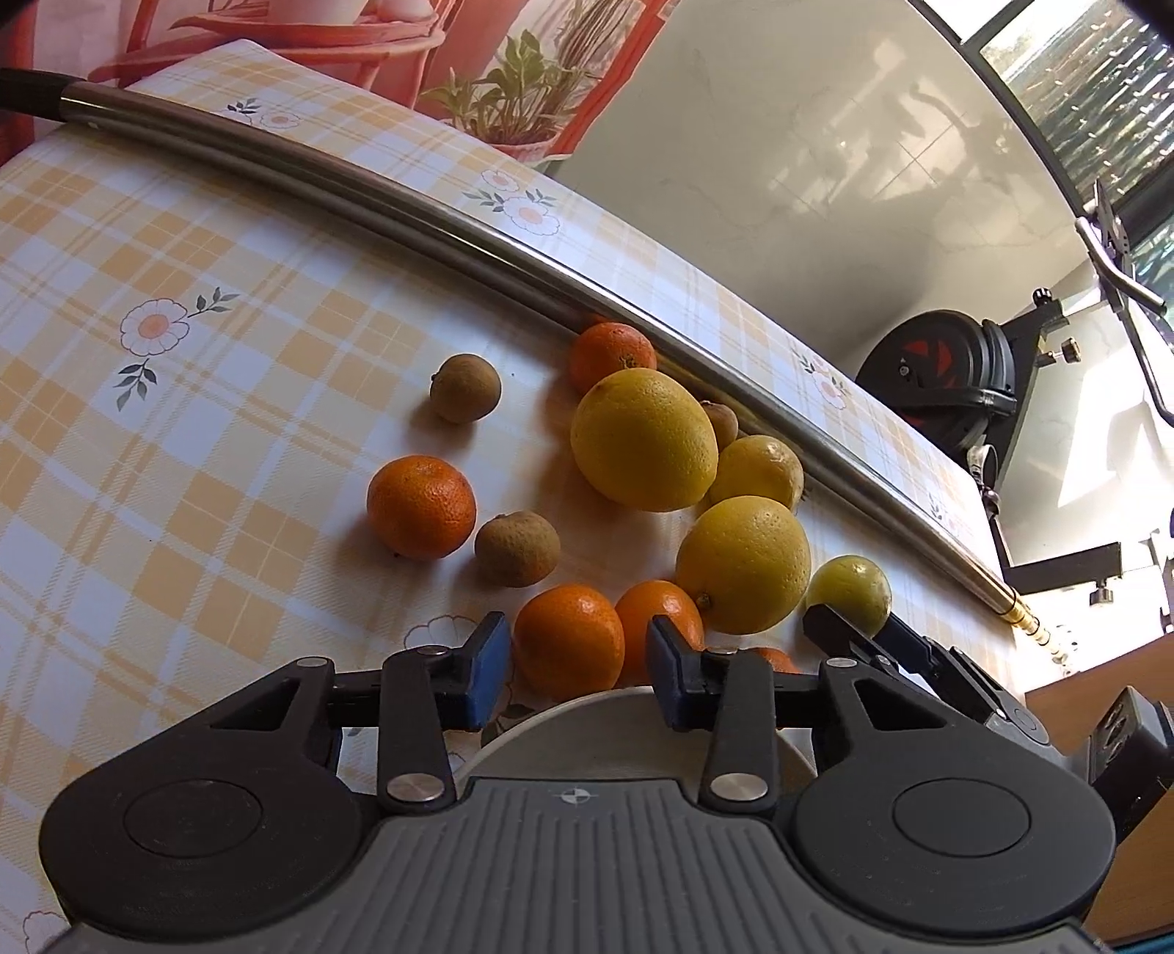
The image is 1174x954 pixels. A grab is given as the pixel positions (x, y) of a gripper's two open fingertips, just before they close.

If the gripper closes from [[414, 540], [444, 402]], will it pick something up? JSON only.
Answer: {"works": false, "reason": "finger_hits_object"}

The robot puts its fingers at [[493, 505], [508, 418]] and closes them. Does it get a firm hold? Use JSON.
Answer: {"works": false, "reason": "slips"}

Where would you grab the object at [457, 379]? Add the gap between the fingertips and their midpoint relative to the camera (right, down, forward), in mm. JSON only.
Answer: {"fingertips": [[447, 463], [471, 349]], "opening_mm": 60, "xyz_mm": [-46, -38, 212]}

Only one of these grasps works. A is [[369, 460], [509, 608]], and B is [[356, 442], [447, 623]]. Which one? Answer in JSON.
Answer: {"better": "B", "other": "blocked"}

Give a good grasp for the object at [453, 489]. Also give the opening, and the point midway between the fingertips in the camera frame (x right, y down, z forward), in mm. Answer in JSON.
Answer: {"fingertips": [[379, 627], [445, 434]], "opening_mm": 77, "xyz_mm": [-55, 8, 178]}

